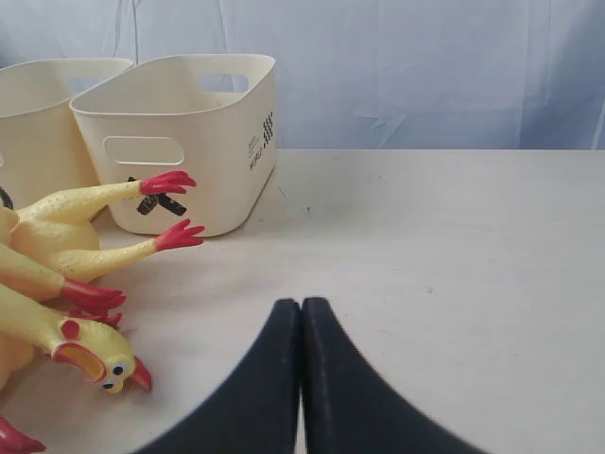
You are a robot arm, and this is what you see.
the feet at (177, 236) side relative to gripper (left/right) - left
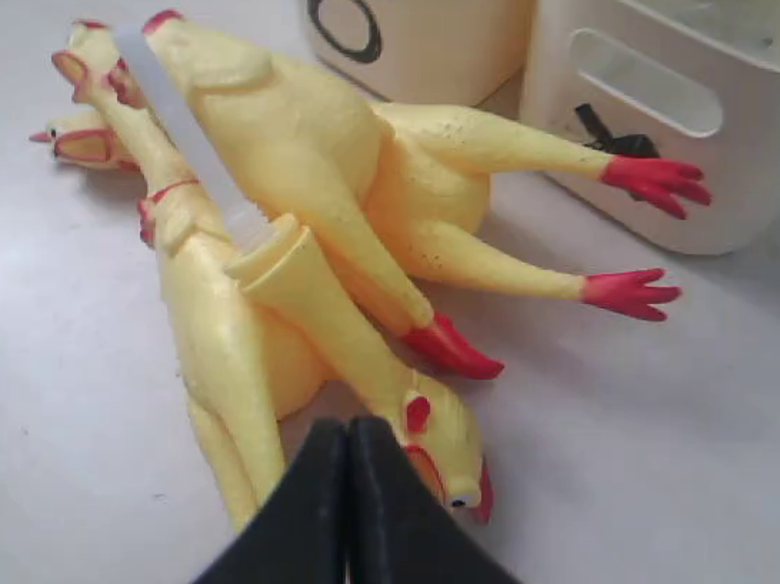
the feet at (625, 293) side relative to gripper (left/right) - right
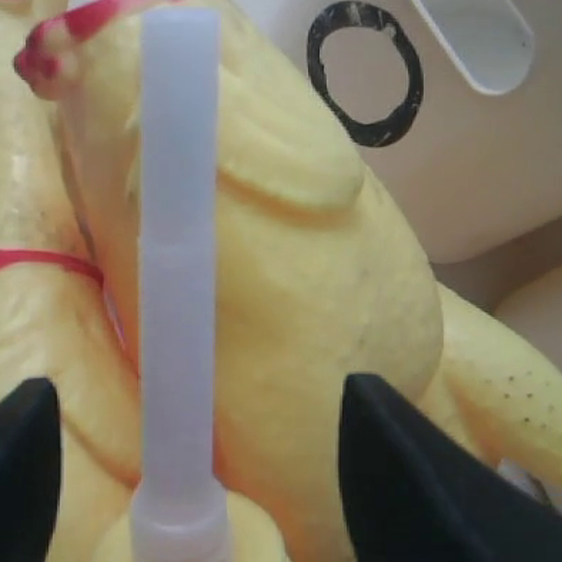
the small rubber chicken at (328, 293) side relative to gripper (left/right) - right
